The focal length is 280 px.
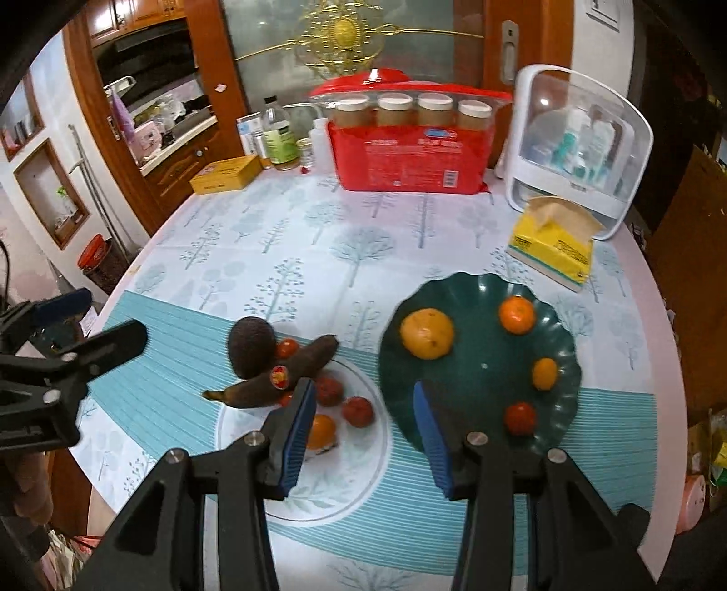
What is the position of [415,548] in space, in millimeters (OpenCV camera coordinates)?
(49, 226, 192)

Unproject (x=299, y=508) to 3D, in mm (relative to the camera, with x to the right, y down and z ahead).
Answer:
(-66, 197, 224)

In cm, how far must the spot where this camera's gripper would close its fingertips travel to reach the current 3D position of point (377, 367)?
17.9

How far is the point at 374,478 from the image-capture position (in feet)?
0.780

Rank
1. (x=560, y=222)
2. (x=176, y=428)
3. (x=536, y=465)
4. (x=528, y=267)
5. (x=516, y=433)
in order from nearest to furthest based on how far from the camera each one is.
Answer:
1. (x=536, y=465)
2. (x=516, y=433)
3. (x=176, y=428)
4. (x=560, y=222)
5. (x=528, y=267)

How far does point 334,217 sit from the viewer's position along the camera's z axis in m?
0.463

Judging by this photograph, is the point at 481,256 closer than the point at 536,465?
No

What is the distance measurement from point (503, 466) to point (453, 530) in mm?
221

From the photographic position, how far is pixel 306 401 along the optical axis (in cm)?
10.3

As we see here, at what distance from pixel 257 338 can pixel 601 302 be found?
49.0 cm

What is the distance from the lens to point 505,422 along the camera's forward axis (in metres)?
0.239

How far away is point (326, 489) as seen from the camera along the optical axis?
0.769 ft

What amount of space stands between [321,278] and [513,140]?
15.56 inches

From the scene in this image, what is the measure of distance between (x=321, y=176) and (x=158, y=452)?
597 mm

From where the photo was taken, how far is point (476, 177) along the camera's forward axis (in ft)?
1.447

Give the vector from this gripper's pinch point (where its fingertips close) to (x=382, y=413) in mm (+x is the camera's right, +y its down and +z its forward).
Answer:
(17, 68, 147)

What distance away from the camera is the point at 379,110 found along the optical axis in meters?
0.357

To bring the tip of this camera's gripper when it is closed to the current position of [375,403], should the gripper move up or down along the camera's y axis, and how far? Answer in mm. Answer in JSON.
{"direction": "down", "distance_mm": 60}

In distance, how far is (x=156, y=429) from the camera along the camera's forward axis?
0.272m

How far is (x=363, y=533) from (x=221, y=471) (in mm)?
227

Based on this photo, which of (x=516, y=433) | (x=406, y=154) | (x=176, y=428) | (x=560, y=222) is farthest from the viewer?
(x=406, y=154)

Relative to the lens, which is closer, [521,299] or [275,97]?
[521,299]

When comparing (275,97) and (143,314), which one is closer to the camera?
(143,314)

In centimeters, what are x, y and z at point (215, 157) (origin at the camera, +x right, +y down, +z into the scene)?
(-95.5, -99.0, 138.0)

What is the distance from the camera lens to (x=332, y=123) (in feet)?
1.256

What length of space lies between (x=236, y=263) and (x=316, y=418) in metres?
0.304

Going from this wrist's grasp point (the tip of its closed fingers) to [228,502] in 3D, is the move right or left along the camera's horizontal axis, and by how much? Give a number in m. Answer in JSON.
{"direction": "left", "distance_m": 0.034}
